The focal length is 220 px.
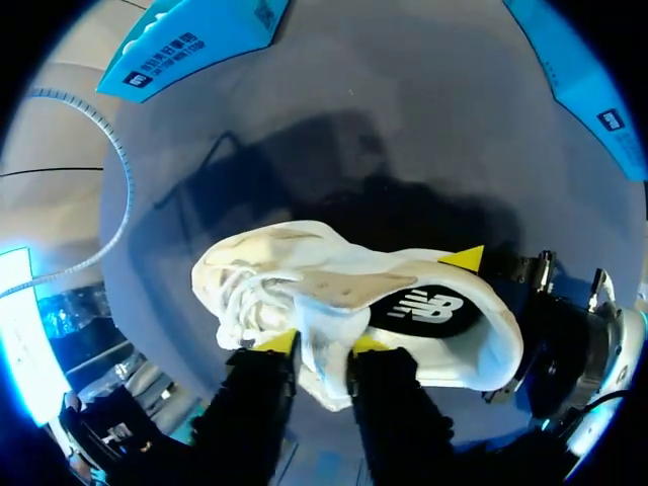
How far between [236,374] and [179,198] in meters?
0.274

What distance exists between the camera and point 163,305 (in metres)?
0.301

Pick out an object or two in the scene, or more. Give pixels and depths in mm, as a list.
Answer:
- white tongue (326,340): 94 mm

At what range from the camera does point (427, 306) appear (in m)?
0.152

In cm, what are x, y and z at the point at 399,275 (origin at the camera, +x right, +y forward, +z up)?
(4.0, 10.5, -1.4)

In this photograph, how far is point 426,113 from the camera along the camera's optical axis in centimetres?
16.1

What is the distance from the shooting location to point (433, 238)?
181mm

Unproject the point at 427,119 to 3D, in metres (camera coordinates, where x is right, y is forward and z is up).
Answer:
(0.102, 0.162, 0.124)

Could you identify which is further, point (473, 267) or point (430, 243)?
point (430, 243)

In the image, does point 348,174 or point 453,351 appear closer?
point 453,351

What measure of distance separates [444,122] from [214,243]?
0.294 m

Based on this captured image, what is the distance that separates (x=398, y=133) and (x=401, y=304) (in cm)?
15.5

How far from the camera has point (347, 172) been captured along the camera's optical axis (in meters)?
0.192

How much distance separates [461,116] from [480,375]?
8.87 inches

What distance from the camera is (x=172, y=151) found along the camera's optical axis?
24.6cm

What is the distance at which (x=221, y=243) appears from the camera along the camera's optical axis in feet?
0.594

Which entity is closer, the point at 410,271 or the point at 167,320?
the point at 410,271

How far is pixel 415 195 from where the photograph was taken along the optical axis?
180mm
